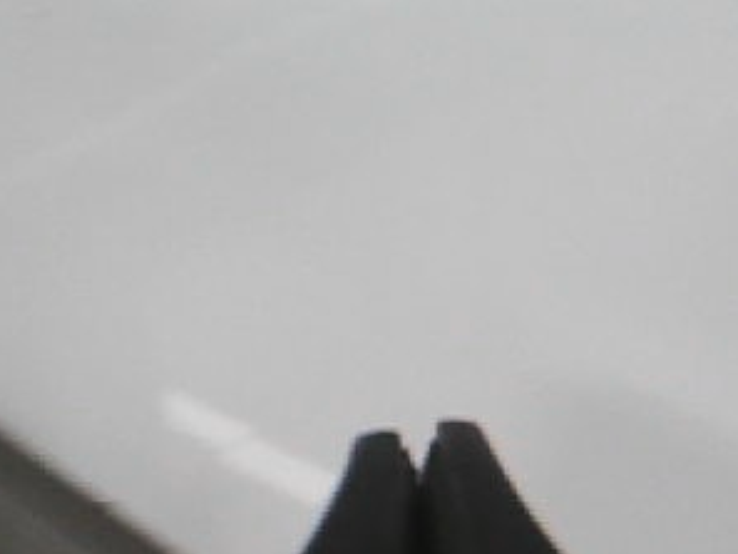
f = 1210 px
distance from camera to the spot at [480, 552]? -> approx. 8.9cm
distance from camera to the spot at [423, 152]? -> approx. 20.4cm
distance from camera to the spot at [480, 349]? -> approx. 19.0cm
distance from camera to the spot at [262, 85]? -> approx. 22.5cm
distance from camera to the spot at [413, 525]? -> approx. 9.5cm
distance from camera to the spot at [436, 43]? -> approx. 20.9cm
